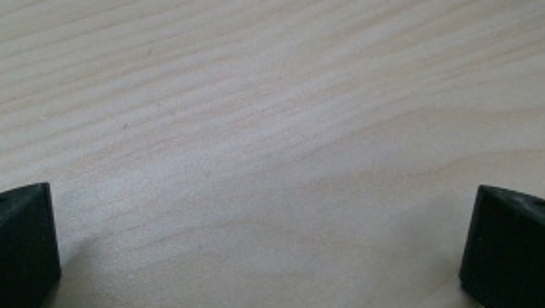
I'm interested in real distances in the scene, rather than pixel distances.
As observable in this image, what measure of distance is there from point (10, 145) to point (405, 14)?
12.6 cm

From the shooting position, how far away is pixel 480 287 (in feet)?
0.290

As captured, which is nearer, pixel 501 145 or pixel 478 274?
pixel 478 274

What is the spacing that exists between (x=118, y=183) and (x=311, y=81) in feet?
0.203

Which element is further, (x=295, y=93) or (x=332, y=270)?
(x=295, y=93)

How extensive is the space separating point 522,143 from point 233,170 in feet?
0.257

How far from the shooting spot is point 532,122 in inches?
4.93

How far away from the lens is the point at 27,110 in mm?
112

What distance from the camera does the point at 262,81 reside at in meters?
0.124

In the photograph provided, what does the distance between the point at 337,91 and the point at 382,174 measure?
1.10 inches

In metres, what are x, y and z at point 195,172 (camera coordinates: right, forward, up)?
(-0.020, 0.108, -0.005)

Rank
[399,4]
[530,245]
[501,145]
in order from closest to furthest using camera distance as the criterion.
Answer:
[530,245], [501,145], [399,4]

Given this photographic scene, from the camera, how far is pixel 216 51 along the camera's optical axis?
0.420 feet

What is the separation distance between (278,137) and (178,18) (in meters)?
0.053

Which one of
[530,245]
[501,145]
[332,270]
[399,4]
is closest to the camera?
[530,245]

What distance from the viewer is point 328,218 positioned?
0.344ft

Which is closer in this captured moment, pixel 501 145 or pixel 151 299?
pixel 151 299

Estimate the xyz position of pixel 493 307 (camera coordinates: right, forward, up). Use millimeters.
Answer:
(41, 82, -29)

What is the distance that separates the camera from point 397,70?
0.130m

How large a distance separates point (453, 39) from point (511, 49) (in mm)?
17

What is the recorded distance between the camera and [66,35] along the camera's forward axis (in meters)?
0.126

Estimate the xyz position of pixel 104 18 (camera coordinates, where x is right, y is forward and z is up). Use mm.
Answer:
(-54, 131, 44)

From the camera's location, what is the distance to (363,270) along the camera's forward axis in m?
0.099
